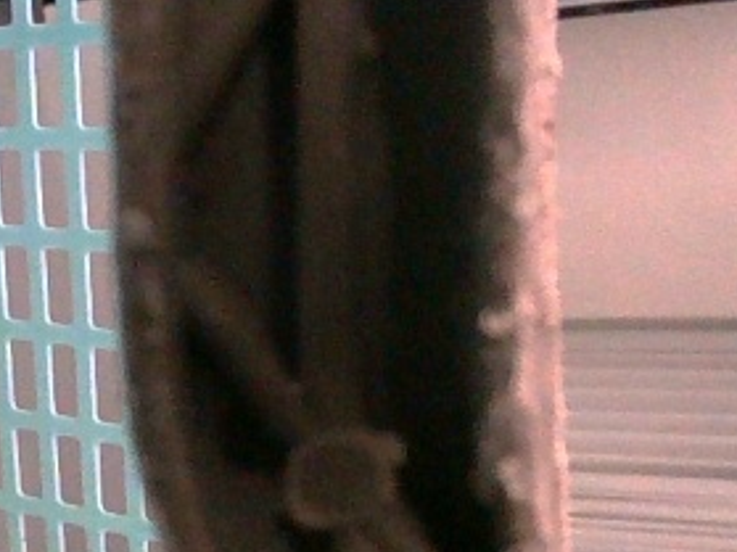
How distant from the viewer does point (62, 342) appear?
279mm

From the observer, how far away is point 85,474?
0.284 m

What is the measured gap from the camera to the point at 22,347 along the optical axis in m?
0.291

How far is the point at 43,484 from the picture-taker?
0.297 metres

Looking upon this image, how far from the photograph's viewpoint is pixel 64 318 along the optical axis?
0.286 metres

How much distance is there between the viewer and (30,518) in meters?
0.299

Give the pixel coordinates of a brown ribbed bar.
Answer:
[326, 471]

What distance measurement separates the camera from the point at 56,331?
0.912 feet

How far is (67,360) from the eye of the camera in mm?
289
